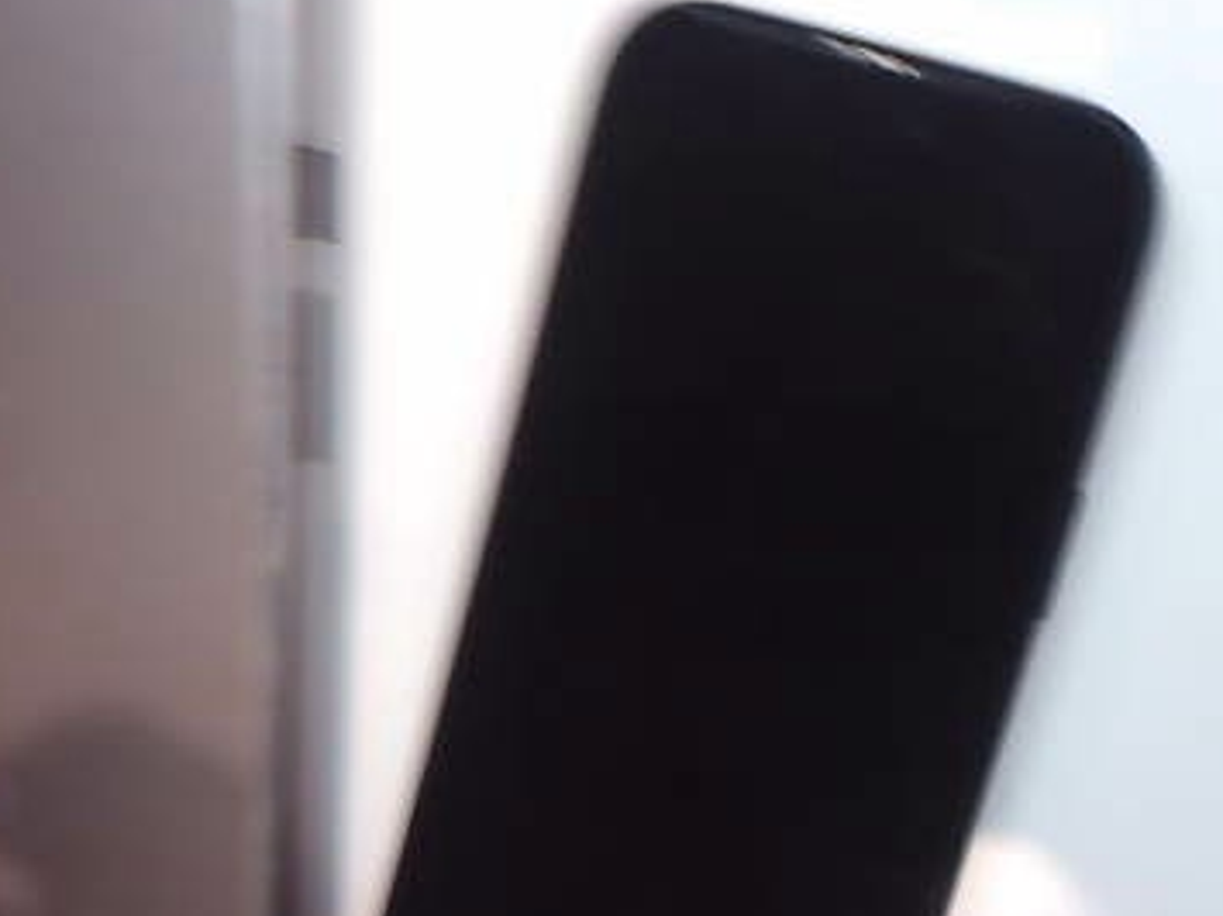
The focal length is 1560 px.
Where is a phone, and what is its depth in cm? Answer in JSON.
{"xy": [845, 277], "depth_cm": 21.3}
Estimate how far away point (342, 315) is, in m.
0.243
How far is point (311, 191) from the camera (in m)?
0.231
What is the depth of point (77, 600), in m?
0.246
